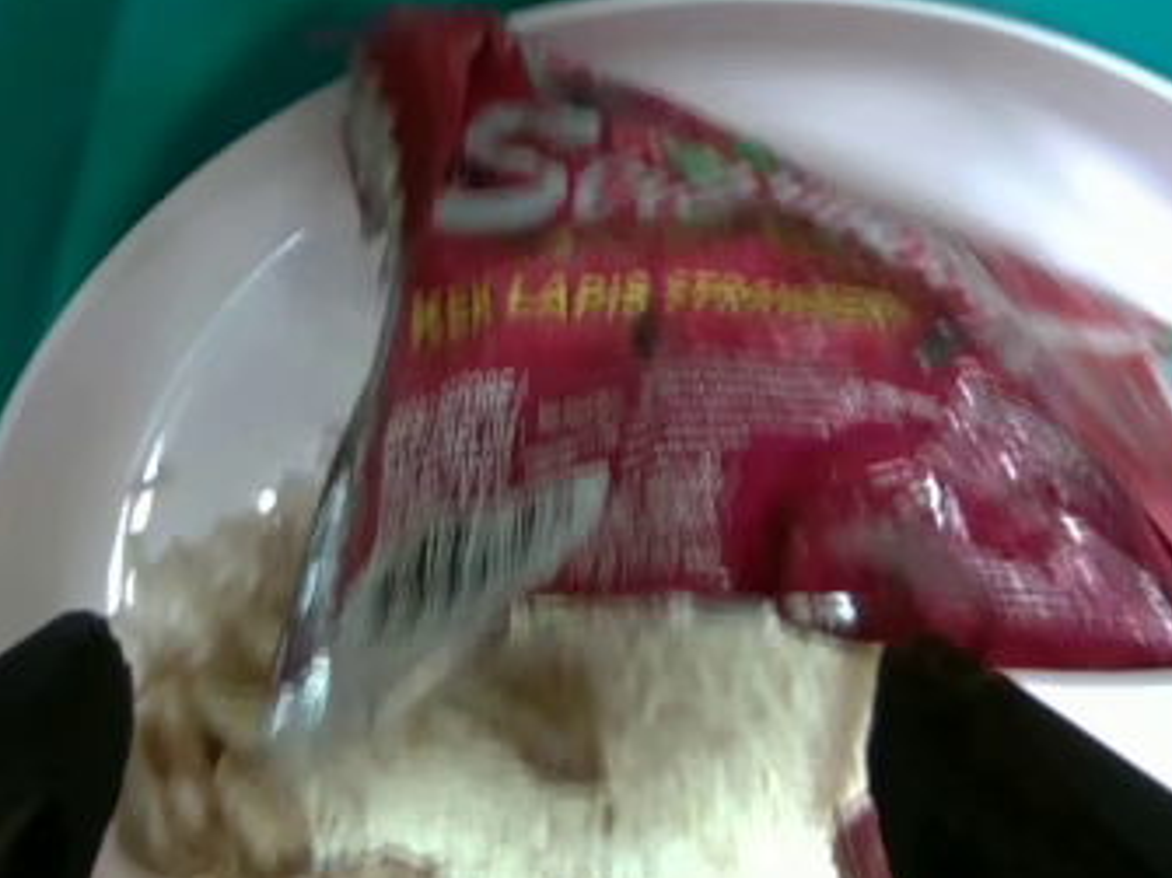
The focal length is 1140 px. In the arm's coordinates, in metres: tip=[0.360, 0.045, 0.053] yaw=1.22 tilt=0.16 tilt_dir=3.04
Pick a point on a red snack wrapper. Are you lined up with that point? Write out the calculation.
Red snack wrapper: at (736, 390)
Where the gripper would land: (501, 561)
Gap right in the image ≈ 0.024 m
Gap up in the image ≈ 0.014 m
Image right, in the arm's axes = (cos(yaw), sin(yaw)) = (cos(1.22), sin(1.22)) = (0.344, 0.939)
Image up, in the arm's axes = (-sin(yaw), cos(yaw)) = (-0.939, 0.344)
Move = gap right × image right + gap up × image up = 0.024 × (0.344, 0.939) + 0.014 × (-0.939, 0.344) = (-0.005, 0.027) m
Target = tip + move = (0.360, 0.045) + (-0.005, 0.027) = (0.355, 0.072) m
Distance to move = √((-0.005)² + 0.027²) = 0.027 m
Lined up (within 0.02 m)? 0.027 ≥ 0.02, so no
